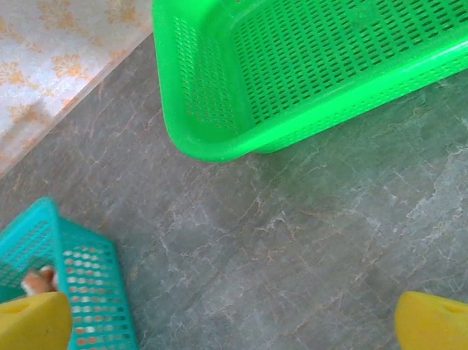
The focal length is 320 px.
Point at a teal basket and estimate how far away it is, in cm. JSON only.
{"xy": [40, 238], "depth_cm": 41.1}
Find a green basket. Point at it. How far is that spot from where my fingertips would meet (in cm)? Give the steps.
Where the fingertips would meet: pixel (233, 307), depth ≈ 9.3 cm
Green basket: pixel (264, 69), depth ≈ 36.6 cm
Forward = object depth - fingertip depth = 36.6 - 9.3 = 27.3 cm
Right of the fingertips ≈ 3.7 cm
Down from the fingertips ≈ -16.8 cm
Distance = sqrt(forward^2 + right^2 + down^2) = sqrt(27.3^2 + 3.7^2 + (-16.8)^2) = 32.3 cm
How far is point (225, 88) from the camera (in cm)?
37.1
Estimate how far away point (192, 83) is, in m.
0.329
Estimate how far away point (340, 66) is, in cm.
31.6
